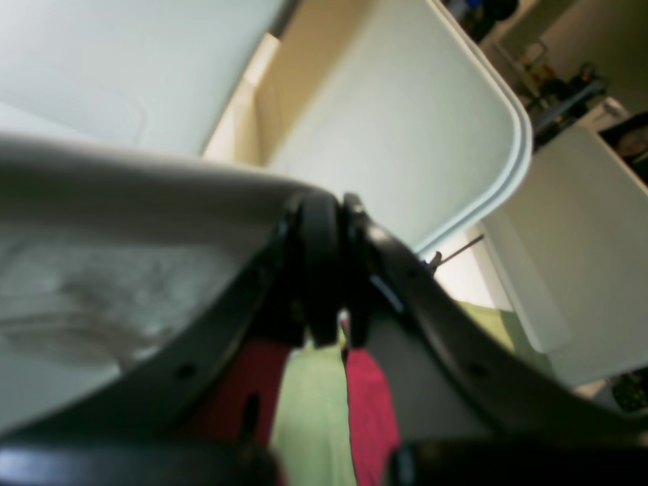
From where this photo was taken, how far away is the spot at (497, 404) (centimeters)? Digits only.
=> 5.1
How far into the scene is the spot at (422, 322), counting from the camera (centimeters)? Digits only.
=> 6.7
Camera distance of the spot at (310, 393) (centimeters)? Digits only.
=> 57.4
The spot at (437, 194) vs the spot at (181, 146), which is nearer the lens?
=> spot at (437, 194)
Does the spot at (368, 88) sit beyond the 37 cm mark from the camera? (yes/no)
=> yes
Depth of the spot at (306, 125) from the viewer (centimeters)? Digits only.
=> 67.6
